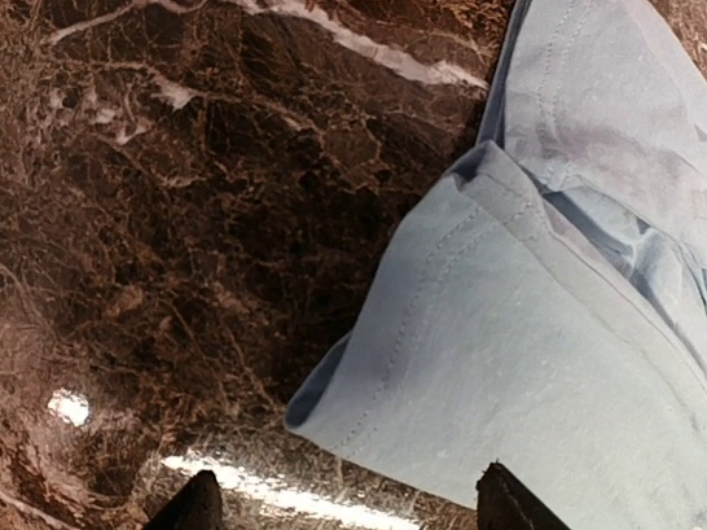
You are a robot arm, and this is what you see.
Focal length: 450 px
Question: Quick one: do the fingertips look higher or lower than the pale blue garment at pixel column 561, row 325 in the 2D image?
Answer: Lower.

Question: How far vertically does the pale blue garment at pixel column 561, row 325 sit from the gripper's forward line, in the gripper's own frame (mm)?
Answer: Up: 11 mm.

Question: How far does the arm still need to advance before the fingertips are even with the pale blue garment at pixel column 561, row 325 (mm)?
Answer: 51 mm.

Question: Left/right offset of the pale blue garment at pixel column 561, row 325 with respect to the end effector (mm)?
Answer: Right: 70 mm.

